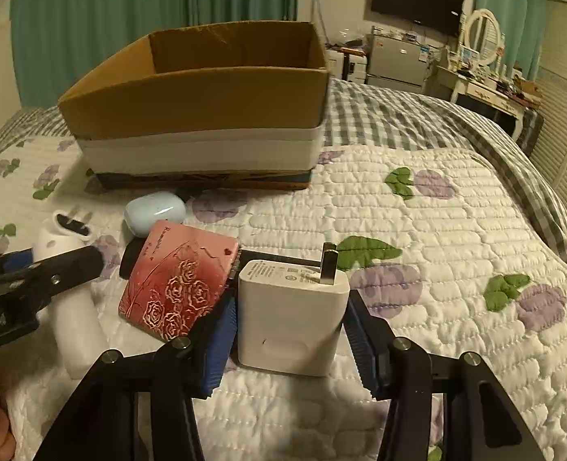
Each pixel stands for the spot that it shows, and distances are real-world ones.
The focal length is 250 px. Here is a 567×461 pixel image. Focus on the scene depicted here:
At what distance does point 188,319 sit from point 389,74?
173.5 centimetres

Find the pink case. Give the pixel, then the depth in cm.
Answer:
(178,281), 13.0 cm

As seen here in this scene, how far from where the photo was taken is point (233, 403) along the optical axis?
9.8 centimetres

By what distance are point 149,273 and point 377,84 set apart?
67.38 inches

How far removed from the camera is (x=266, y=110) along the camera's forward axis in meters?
0.142

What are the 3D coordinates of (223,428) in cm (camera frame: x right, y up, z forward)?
(-2.8, -8.9, 8.5)

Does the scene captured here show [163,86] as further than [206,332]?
Yes

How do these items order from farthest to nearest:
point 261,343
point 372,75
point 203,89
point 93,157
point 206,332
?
point 372,75 → point 93,157 → point 203,89 → point 261,343 → point 206,332

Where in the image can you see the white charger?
[292,313]

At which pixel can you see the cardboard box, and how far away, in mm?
(194, 106), 137 mm

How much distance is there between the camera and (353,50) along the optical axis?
4.019 feet

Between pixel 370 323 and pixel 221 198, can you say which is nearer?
pixel 370 323

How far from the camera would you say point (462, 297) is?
12.4 centimetres

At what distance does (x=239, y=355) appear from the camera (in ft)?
0.358

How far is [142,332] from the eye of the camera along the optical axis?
0.121 meters

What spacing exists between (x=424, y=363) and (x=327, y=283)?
50 mm

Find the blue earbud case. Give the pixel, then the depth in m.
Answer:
(155, 212), 0.164 m

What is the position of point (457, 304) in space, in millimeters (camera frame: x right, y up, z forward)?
(105, -45, 122)

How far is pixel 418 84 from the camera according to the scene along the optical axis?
129.7cm

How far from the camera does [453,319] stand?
11.5 centimetres

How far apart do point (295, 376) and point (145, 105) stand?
18.1 centimetres
